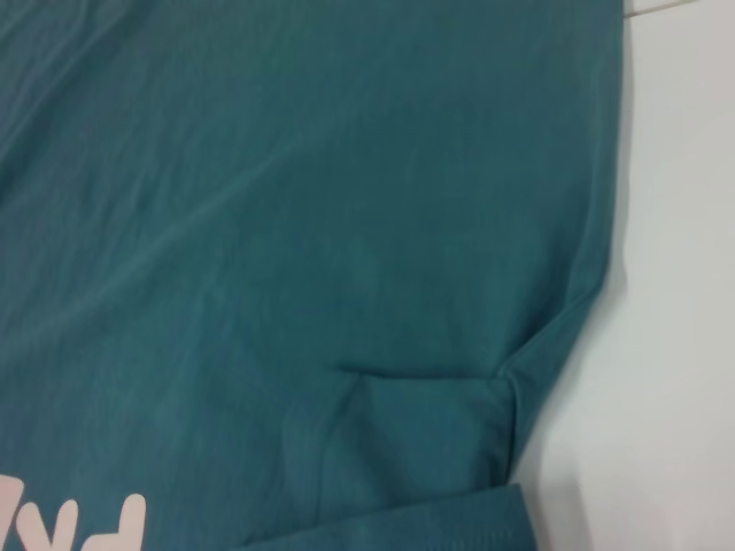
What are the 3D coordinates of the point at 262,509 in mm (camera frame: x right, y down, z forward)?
(-41, 84, 254)

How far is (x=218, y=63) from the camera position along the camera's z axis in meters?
0.39

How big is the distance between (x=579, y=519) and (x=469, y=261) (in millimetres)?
98

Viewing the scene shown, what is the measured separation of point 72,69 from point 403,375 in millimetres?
324

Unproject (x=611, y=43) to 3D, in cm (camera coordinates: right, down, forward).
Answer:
(9.5, -9.4, 28.1)

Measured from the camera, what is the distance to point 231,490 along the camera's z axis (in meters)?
0.26

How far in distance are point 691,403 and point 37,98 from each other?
1.366 feet

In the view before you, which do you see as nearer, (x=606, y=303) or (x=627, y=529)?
(x=627, y=529)

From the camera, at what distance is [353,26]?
0.35 m

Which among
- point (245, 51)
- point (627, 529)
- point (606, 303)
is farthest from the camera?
point (245, 51)

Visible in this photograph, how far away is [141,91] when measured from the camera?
15.99 inches

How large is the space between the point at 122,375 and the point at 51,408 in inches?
1.59

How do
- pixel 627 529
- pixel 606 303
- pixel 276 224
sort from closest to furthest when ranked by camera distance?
pixel 627 529, pixel 606 303, pixel 276 224

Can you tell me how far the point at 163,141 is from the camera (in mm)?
377

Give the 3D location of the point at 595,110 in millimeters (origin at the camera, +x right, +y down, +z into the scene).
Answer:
(85, -65, 270)

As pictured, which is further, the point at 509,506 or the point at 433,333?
the point at 433,333

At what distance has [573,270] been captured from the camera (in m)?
0.24

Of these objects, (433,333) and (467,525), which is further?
(433,333)

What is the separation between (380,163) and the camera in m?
0.30

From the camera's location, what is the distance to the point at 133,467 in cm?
28.8

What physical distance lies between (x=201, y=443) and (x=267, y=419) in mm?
31

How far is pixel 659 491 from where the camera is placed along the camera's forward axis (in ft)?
0.67

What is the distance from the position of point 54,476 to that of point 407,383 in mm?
166
